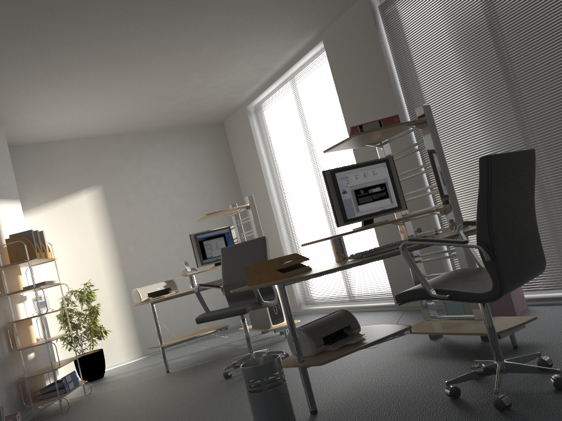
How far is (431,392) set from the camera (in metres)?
2.63

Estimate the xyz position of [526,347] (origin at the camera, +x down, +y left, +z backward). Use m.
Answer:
(0.78, -1.40, -2.95)

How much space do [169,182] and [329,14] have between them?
11.2ft

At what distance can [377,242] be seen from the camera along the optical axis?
5.66m

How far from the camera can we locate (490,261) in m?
2.15

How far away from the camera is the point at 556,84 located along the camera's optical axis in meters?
3.54

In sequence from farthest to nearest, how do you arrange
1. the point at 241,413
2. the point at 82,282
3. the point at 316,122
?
the point at 82,282 → the point at 316,122 → the point at 241,413

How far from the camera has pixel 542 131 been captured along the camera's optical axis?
369 cm

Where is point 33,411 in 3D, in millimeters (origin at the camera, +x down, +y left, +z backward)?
(1764, 2163, -4612)

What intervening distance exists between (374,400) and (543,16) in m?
2.77

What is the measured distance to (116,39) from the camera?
4503 millimetres

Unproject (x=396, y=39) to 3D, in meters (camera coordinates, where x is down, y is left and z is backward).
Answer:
(-1.56, -1.05, -4.72)

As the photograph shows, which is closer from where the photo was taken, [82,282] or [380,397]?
[380,397]

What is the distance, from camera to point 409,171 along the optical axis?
3636 mm

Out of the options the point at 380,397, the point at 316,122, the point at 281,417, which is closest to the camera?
the point at 281,417

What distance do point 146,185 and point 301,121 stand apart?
94.7 inches

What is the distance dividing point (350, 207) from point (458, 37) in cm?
187

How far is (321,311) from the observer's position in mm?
6520

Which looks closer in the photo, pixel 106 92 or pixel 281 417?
pixel 281 417

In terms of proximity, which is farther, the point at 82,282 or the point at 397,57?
the point at 82,282

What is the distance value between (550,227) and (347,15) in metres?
2.77

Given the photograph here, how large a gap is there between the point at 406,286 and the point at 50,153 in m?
4.72

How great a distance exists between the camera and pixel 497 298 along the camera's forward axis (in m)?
2.15
